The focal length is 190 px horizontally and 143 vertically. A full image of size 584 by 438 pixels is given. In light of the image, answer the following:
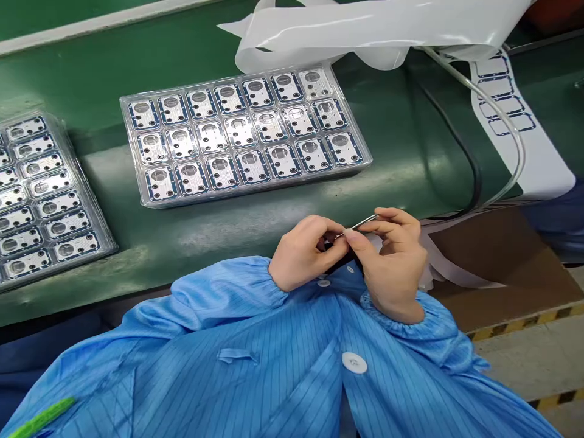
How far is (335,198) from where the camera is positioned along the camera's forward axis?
304 millimetres

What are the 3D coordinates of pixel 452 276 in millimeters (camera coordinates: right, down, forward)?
(580, 282, 798)

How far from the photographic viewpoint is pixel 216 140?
0.270m

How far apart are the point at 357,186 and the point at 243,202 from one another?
178 millimetres

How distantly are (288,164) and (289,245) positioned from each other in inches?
5.93

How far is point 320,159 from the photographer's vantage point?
0.280 meters

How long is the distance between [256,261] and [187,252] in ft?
0.356

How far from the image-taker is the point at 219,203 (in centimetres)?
27.7

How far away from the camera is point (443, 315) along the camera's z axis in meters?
0.254

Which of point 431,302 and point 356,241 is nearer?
point 356,241

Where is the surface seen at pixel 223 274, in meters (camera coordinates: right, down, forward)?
(-0.081, 0.086, 0.217)

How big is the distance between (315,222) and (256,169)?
0.431 feet

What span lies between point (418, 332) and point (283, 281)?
165 millimetres

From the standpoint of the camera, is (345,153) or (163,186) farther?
(345,153)

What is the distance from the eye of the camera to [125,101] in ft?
0.838

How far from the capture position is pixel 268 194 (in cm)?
28.9

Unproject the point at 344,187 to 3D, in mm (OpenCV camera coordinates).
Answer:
(78, -63, 309)

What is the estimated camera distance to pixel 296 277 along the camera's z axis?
219 mm

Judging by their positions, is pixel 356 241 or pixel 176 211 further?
pixel 176 211

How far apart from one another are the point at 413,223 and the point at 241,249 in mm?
221

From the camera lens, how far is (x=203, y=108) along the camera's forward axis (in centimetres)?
27.5
